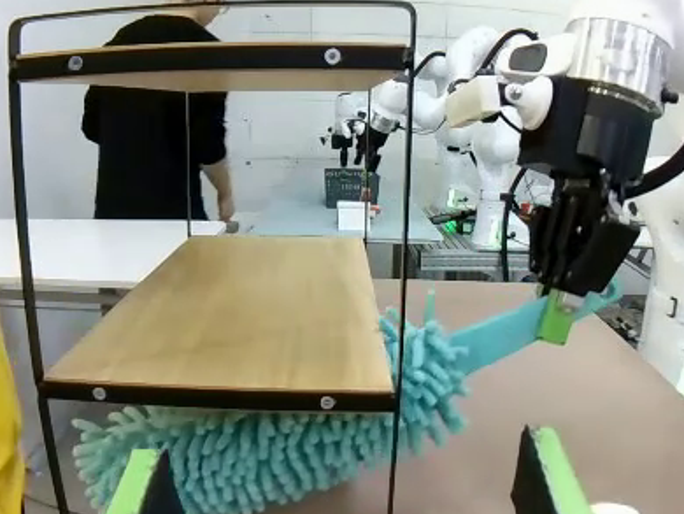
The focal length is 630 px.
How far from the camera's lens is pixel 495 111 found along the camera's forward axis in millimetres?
393

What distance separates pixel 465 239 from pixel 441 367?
187.1cm

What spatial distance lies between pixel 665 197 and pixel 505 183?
3.868ft

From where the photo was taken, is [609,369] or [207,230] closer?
[609,369]

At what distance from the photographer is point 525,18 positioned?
346.4 centimetres

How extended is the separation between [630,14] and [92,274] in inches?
40.61

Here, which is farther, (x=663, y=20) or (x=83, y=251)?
(x=83, y=251)

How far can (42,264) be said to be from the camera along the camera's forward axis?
47.45 inches

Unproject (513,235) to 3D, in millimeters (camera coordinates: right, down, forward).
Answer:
(591, -75, 2131)

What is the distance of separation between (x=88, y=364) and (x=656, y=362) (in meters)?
0.920

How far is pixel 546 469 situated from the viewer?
0.126 metres

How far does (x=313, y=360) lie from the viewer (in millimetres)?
369

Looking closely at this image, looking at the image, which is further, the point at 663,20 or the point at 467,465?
the point at 467,465

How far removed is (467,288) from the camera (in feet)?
3.592

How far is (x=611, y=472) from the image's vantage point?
52.4 cm

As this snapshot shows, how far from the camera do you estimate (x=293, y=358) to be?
372mm

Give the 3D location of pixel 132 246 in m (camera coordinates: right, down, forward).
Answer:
(-0.467, -0.026, 1.357)
